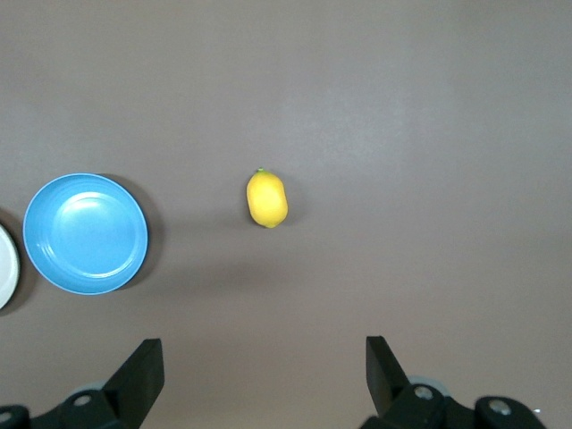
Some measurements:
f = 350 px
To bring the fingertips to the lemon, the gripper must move 20 millimeters left, 60 millimeters up and 352 millimeters forward.
